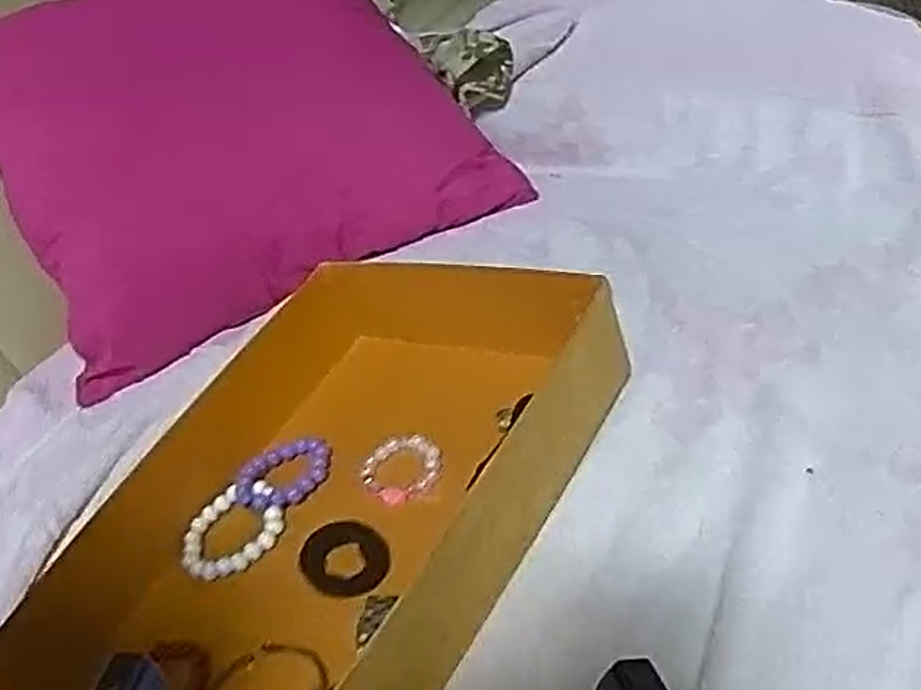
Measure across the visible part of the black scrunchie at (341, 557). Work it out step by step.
Real size ≈ 4.7 cm
Edge pixels: (298, 559), (391, 559)
Apparent size = 391 - 298 = 93 px
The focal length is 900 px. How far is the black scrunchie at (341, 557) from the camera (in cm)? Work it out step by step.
Depth = focal length · real size / apparent size = 900 · 4.7 / 93 = 45.5 cm
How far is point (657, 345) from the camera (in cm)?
48.7
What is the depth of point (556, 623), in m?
0.372
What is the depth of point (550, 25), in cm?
77.9
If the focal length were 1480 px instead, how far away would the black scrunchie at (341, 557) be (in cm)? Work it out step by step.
Depth = focal length · real size / apparent size = 1480 · 4.7 / 93 = 74.8 cm
